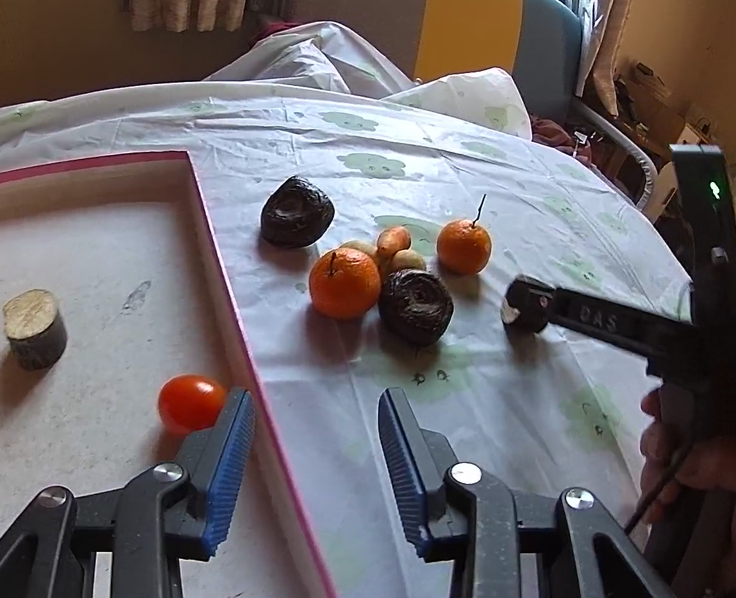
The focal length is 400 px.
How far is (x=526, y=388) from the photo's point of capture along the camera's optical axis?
22.5 centimetres

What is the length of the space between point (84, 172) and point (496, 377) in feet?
0.999

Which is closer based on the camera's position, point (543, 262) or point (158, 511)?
point (158, 511)

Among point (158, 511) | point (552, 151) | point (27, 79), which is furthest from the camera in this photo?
point (27, 79)

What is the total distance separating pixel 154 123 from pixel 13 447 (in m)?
0.309

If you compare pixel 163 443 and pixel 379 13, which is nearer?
pixel 163 443

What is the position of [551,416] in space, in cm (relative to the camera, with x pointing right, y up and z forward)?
(11.3, -7.1, 21.5)

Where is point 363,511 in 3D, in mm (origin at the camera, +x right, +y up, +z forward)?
(0, -91, 151)

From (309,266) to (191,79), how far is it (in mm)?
1063

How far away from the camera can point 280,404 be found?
176 mm

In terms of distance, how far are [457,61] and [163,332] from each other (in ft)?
3.920

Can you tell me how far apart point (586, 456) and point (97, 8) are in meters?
1.384

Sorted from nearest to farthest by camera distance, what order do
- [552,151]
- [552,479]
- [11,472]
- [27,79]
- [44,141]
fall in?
[11,472]
[552,479]
[44,141]
[552,151]
[27,79]

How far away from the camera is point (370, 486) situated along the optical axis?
0.525 feet

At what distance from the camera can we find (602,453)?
20.5cm

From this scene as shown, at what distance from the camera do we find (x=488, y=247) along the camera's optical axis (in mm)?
272

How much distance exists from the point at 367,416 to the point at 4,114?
0.448 metres

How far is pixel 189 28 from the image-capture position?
83.0 cm

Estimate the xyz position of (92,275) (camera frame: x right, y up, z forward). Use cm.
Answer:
(-15.5, 1.3, 18.4)

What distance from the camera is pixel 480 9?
944 millimetres

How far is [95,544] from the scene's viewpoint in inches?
2.16

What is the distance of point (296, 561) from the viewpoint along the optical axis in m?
0.126
